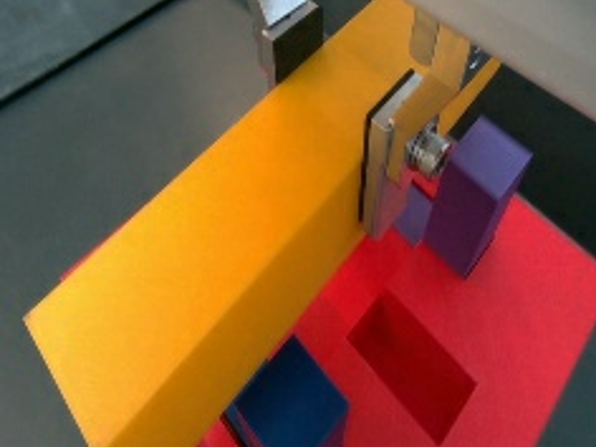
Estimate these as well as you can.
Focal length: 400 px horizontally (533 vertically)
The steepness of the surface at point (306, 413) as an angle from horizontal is 1 deg.
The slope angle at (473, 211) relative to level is 90 deg.
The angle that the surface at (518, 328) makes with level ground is 1 deg.
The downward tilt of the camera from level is 53 deg.
